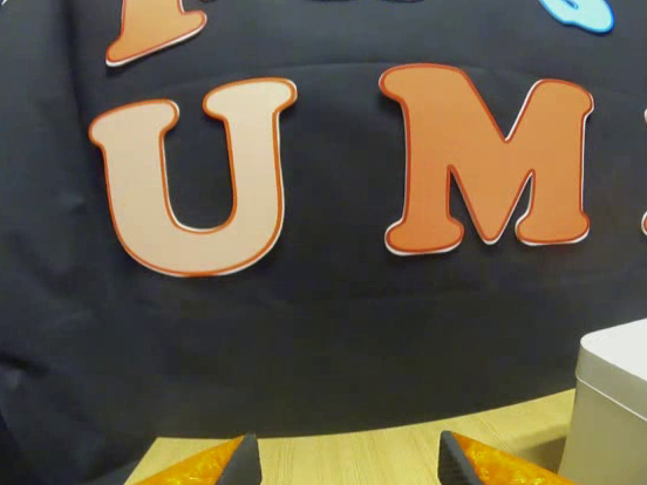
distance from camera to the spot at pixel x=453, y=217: 51 cm
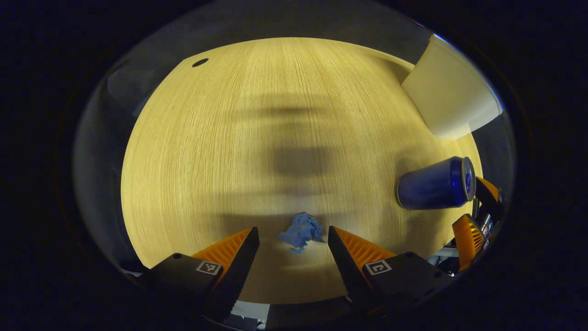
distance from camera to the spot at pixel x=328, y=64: 27 cm
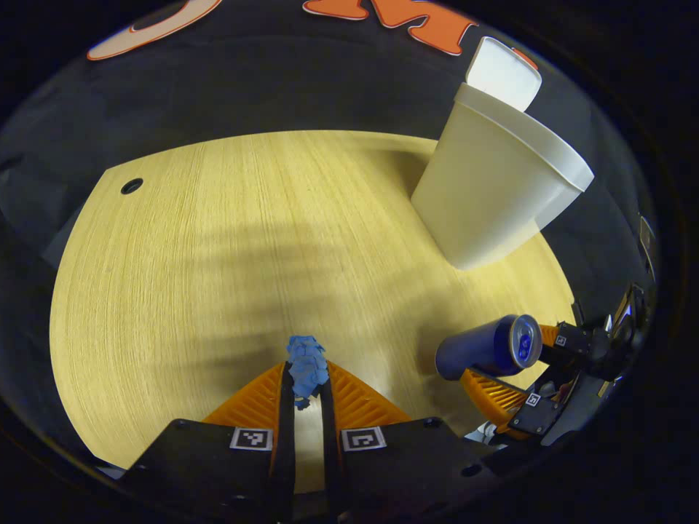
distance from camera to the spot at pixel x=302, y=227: 28 cm
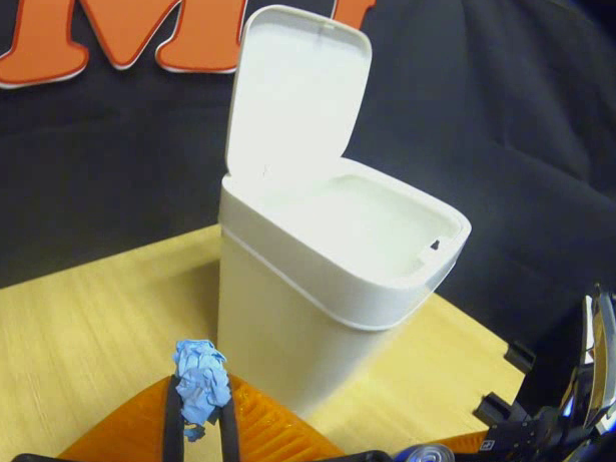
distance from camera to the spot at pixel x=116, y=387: 31 cm
